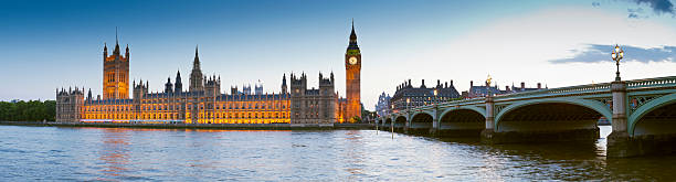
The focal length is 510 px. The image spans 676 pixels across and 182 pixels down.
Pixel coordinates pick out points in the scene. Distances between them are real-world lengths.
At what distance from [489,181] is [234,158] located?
69.5 feet

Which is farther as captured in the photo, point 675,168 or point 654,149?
point 654,149

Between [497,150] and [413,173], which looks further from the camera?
[497,150]

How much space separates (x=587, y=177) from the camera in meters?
26.1

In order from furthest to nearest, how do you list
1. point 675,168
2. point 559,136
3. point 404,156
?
point 559,136 → point 404,156 → point 675,168

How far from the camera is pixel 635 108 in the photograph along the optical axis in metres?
29.9

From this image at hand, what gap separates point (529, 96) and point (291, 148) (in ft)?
76.9

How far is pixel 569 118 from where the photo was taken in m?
53.1

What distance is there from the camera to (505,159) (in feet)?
116

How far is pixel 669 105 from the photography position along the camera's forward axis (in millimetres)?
29172

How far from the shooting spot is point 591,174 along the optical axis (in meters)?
26.8

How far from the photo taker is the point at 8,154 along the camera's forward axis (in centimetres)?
4334

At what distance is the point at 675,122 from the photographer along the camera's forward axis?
34438 millimetres

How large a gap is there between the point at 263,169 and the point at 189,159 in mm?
9730

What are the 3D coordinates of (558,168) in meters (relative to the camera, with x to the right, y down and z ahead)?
(12.92, 4.53, 30.06)

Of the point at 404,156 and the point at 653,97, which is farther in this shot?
the point at 404,156

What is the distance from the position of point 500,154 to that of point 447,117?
1047 inches

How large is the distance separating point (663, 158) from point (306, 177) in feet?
72.0

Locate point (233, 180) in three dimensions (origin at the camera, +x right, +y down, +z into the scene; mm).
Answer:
(-5492, 4707, 26984)

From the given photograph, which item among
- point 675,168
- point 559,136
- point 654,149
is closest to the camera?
point 675,168

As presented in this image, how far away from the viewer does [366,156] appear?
41562mm

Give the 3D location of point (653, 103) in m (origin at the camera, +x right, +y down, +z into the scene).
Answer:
(17.29, 0.67, 28.12)

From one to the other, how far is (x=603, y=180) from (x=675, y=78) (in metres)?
7.46
